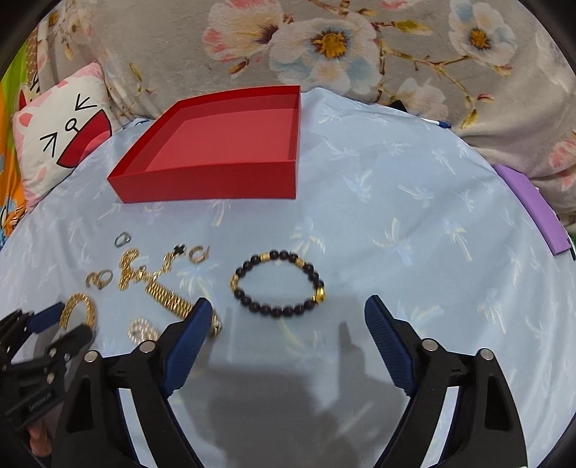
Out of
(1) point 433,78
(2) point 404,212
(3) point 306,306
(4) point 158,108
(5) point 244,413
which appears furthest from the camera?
(4) point 158,108

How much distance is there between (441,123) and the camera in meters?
0.359

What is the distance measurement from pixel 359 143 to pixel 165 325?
1.076 feet

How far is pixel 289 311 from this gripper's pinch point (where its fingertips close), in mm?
26

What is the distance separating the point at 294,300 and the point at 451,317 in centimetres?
13.4

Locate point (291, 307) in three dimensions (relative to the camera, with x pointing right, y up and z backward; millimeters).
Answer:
(1, -47, -153)

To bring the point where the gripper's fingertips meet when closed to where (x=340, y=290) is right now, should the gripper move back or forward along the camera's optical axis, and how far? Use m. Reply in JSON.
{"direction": "forward", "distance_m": 0.035}

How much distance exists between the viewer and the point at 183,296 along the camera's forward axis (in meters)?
0.162

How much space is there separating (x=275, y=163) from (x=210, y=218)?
0.086 metres

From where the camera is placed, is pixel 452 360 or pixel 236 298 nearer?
pixel 452 360

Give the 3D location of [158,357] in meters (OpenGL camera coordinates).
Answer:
(-0.048, -0.042, -0.063)

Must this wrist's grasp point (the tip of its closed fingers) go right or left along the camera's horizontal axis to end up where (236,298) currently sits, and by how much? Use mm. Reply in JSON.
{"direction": "left", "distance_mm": 41}

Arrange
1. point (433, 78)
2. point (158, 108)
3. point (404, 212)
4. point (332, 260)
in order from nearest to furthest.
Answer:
1. point (332, 260)
2. point (404, 212)
3. point (433, 78)
4. point (158, 108)

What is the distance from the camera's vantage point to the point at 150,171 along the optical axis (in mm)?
200

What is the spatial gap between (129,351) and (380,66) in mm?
563

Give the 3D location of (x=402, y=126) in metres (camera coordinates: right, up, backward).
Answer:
(0.191, 0.195, -0.306)

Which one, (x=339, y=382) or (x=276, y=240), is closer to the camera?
(x=339, y=382)

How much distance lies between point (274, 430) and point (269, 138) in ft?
1.107

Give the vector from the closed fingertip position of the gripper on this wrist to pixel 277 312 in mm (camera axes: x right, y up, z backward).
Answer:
(-10, -13, -22)

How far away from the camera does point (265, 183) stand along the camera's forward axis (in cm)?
21.4

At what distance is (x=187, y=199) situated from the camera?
23.6cm

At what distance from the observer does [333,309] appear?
155 mm

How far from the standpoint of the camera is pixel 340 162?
10.70 inches

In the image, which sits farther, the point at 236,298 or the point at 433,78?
the point at 433,78

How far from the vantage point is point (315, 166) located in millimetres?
268

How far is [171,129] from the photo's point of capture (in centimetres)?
33.7

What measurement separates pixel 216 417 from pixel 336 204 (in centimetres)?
21.7
